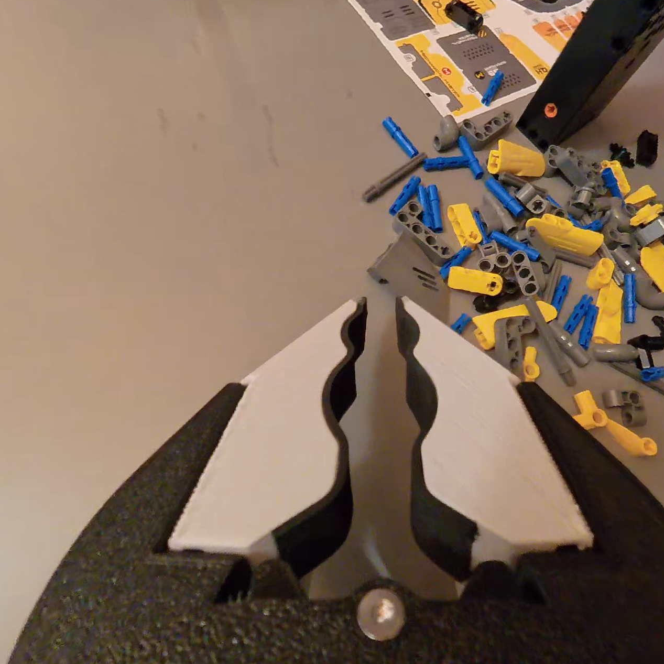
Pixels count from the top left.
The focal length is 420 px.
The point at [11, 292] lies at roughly 169 mm from the camera.
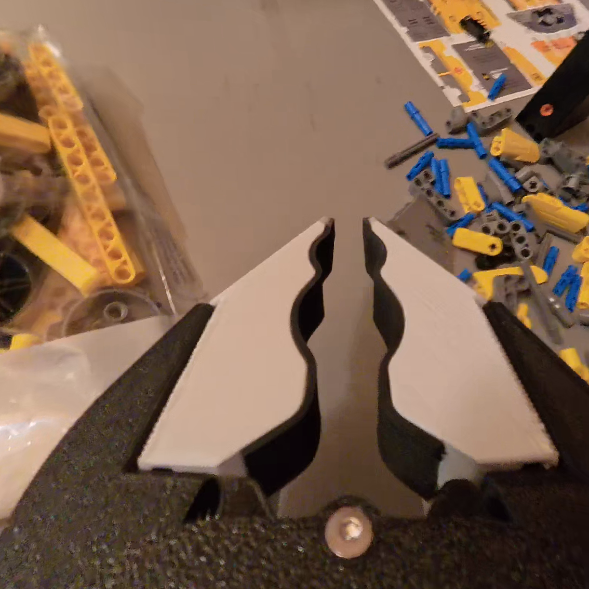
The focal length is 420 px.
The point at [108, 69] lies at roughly 218 mm from the camera.
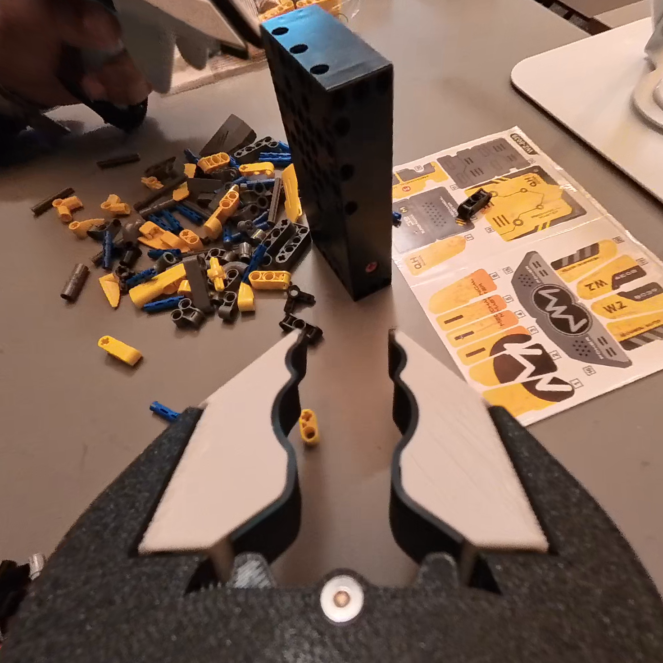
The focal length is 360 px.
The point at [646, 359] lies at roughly 163 mm from the camera.
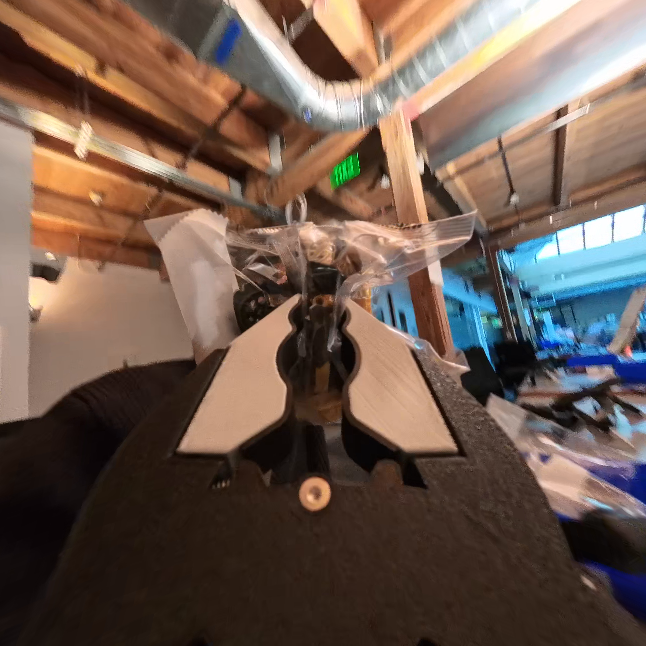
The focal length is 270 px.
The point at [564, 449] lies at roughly 488 mm from the camera.
